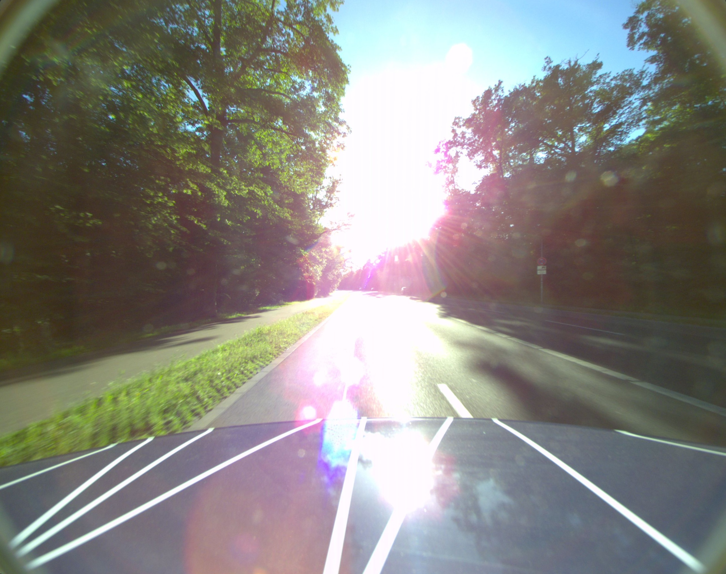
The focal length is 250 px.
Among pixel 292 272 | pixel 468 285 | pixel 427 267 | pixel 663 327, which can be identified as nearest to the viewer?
pixel 663 327

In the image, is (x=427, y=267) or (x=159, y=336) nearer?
(x=159, y=336)

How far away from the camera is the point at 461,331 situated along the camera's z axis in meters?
9.07

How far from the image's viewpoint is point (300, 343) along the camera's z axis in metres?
7.98

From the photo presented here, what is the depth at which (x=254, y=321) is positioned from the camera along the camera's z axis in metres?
12.9

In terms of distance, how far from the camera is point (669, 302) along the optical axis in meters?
13.2

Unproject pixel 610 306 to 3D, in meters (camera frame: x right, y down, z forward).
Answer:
(15.27, 1.03, 15.82)

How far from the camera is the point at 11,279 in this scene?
5833 millimetres

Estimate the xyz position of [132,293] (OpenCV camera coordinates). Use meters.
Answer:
(-7.74, 0.10, 8.52)

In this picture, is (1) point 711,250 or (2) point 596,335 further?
(1) point 711,250

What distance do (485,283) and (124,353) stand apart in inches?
1270

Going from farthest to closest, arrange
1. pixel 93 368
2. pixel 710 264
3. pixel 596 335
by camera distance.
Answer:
pixel 710 264
pixel 596 335
pixel 93 368

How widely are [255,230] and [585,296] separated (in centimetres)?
2749

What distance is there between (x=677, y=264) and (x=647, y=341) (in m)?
10.9

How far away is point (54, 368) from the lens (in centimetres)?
565

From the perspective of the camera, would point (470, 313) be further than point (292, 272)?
No

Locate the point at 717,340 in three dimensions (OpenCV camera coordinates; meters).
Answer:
(9.03, 1.30, 6.52)

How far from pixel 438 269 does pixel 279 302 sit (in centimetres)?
3754

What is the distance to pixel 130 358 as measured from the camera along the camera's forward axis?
648 cm

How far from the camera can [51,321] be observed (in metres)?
7.46

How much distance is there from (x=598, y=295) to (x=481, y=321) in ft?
44.4

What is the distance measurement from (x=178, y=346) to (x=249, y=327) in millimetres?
3637

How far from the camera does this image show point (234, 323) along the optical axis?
12.3 metres
